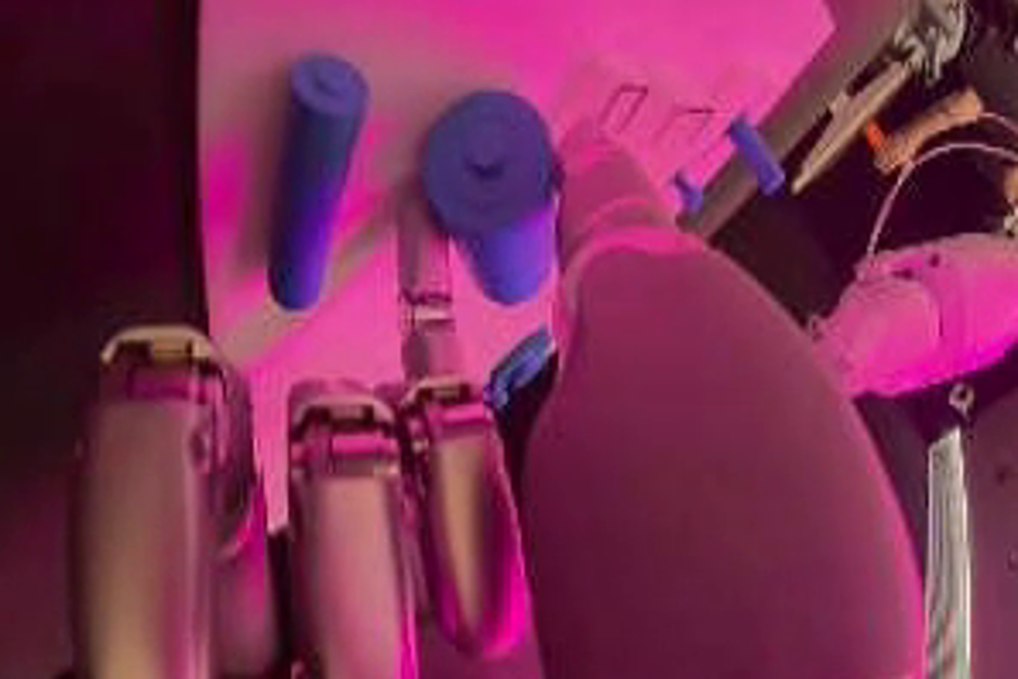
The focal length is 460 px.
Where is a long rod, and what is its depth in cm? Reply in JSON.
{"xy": [317, 176], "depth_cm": 7.9}
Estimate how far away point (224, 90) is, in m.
0.072
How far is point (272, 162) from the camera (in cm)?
9.3
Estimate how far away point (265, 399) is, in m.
0.162
